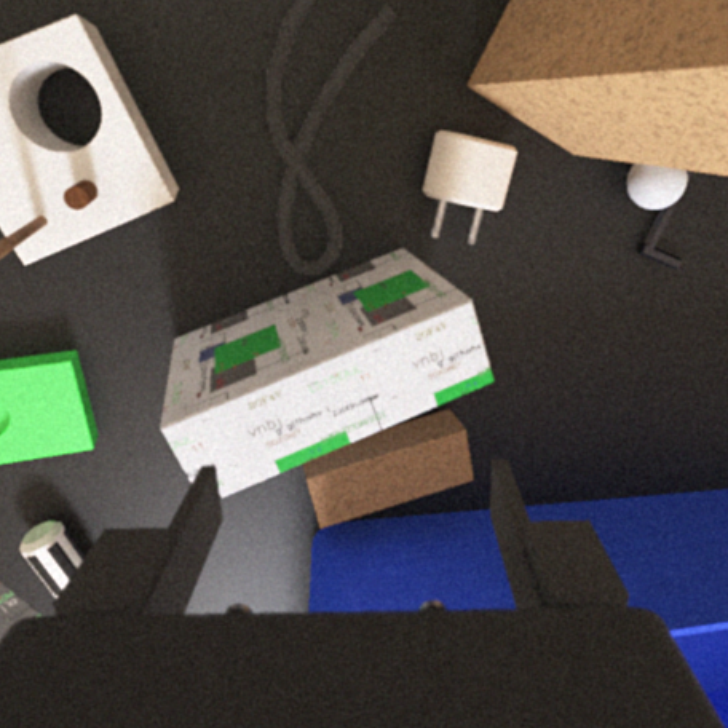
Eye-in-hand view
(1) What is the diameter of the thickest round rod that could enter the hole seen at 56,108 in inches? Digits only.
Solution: 1.2
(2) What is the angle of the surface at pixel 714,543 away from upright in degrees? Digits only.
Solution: 0
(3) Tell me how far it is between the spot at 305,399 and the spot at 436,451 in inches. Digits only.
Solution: 4.7
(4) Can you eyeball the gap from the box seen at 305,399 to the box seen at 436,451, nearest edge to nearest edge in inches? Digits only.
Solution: 1.9
